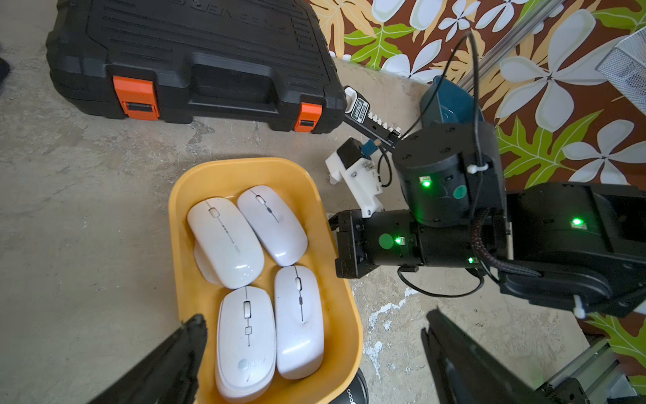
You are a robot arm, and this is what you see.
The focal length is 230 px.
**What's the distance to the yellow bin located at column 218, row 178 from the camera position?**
The yellow bin located at column 218, row 178 is at a depth of 27.1 cm.

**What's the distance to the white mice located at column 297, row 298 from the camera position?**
The white mice located at column 297, row 298 is at a depth of 24.6 cm.

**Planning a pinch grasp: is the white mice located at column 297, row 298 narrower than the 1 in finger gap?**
No

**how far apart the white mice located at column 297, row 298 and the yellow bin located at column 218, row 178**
From the white mice located at column 297, row 298 to the yellow bin located at column 218, row 178 it is 15.9 cm.

